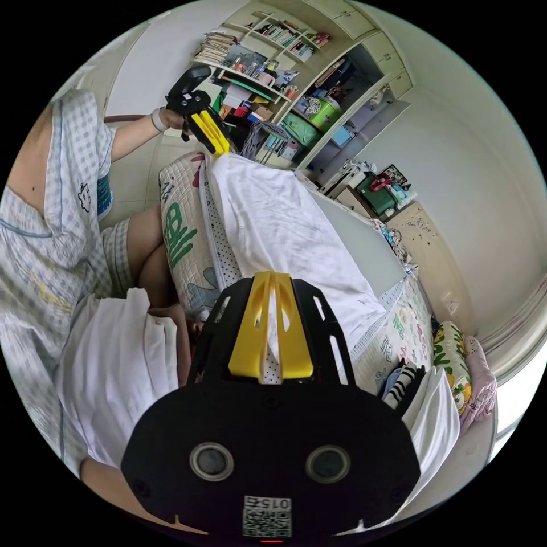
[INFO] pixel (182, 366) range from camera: 0.181 m.
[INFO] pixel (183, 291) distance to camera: 0.389 m.
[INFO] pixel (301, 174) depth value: 2.434 m.
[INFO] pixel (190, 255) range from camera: 0.375 m.
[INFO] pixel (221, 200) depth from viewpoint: 0.349 m.
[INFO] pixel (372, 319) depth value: 0.465 m.
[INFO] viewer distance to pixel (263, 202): 0.427 m.
